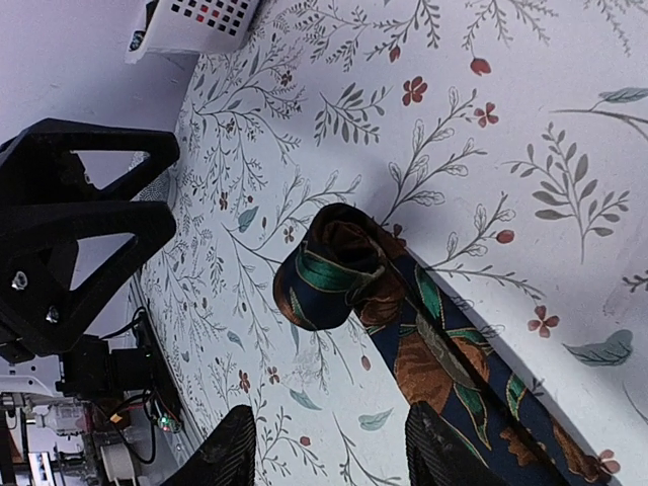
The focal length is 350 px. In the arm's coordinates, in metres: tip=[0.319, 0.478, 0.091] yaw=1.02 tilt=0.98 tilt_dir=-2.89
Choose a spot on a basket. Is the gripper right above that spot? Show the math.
Basket: pixel (180, 25)
Going straight down, the gripper lands at: (436, 376)
Error right in the image ≈ -0.172 m
Error up in the image ≈ 0.276 m
Image right, in the arm's axes = (cos(yaw), sin(yaw)) = (cos(1.02), sin(1.02)) = (0.523, 0.852)
Image up, in the arm's axes = (-sin(yaw), cos(yaw)) = (-0.852, 0.523)
Move = error right * image right + error up * image up = -0.172 * (0.523, 0.852) + 0.276 * (-0.852, 0.523) = (-0.325, -0.002) m
Goal = tip + move = (0.319, 0.478) + (-0.325, -0.002) = (-0.006, 0.476) m
Length of the move = sqrt((-0.325)^2 + (-0.002)^2) = 0.325 m
Lined up (within 0.02 m)? 0.325 >= 0.02, so no
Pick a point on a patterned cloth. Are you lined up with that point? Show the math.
Patterned cloth: pixel (347, 267)
Going straight down, the gripper lands at: (436, 376)
Error right in the image ≈ -0.023 m
Error up in the image ≈ 0.048 m
Image right, in the arm's axes = (cos(yaw), sin(yaw)) = (cos(1.02), sin(1.02)) = (0.523, 0.852)
Image up, in the arm's axes = (-sin(yaw), cos(yaw)) = (-0.852, 0.523)
Move = error right * image right + error up * image up = -0.023 * (0.523, 0.852) + 0.048 * (-0.852, 0.523) = (-0.053, 0.006) m
Goal = tip + move = (0.319, 0.478) + (-0.053, 0.006) = (0.266, 0.484) m
Length of the move = sqrt((-0.053)^2 + 0.006^2) = 0.053 m
Lined up (within 0.02 m)? 0.053 >= 0.02, so no
